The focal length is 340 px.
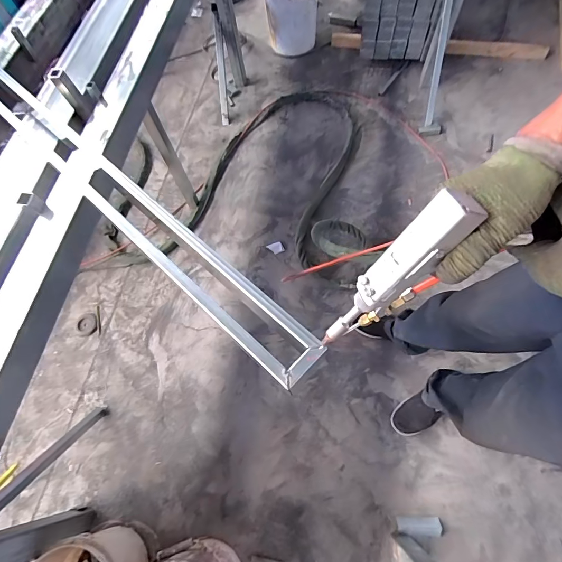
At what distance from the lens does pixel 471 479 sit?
3.672 ft

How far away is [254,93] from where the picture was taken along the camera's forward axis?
193.7 cm

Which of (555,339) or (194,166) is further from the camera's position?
(194,166)

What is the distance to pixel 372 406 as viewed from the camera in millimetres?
1222

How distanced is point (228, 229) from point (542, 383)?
4.142 feet

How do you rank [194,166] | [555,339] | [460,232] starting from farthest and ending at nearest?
[194,166] → [555,339] → [460,232]

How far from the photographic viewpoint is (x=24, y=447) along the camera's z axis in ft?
3.936

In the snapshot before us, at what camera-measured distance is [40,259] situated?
69.5 centimetres

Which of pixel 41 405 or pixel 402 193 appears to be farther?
pixel 402 193

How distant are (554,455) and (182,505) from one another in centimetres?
106.3

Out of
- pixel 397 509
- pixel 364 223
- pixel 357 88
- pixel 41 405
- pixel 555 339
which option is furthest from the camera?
pixel 357 88

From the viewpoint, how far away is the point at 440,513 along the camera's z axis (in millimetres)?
1081

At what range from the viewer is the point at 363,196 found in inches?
63.59

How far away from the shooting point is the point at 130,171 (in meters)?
1.569

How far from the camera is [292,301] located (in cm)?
141.8

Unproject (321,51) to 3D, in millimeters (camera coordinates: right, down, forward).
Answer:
(242, -1376, 2052)

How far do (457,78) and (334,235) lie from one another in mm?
1189

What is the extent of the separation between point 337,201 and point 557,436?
124.3cm

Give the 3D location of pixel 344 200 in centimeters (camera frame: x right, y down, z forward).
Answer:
(30.0, -37.7, 161.1)

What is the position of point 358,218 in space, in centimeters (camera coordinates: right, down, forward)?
(35.4, -28.2, 155.5)

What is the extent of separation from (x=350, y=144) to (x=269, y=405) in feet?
4.346

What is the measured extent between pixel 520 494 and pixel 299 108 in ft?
6.293

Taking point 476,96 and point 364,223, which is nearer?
point 364,223
